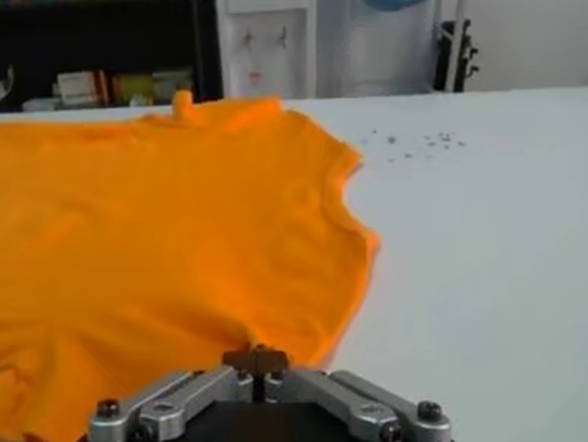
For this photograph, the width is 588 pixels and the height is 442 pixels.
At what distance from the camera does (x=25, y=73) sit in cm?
184.2

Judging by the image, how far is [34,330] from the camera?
11.68 inches

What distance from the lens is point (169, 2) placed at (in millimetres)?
1726

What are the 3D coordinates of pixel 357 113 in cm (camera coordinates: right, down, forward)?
(7.6, -13.2, 63.0)

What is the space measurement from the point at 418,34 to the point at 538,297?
170.7 cm

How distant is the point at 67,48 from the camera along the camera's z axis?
1.80 metres

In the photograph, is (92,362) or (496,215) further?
(496,215)

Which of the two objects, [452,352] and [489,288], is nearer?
[452,352]

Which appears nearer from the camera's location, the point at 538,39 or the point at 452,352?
the point at 452,352

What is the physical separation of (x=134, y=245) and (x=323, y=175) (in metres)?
0.19

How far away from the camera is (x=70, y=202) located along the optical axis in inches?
17.45

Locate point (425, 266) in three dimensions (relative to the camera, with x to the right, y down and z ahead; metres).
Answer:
(0.091, 0.032, 0.359)

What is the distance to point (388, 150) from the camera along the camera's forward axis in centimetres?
53.1

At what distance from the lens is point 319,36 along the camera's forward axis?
1.84m

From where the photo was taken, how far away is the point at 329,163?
49.6cm

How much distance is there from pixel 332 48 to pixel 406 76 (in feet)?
0.99

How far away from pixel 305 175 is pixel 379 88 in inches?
61.99

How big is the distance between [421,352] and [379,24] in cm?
174.6

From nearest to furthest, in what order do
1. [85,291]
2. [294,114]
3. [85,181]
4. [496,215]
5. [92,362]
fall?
[92,362]
[85,291]
[496,215]
[85,181]
[294,114]

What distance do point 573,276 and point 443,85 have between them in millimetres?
1589

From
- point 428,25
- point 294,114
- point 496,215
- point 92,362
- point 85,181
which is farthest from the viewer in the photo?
point 428,25

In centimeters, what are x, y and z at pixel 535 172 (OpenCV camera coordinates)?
(21.7, -4.3, 48.0)

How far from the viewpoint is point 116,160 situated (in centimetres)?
52.4
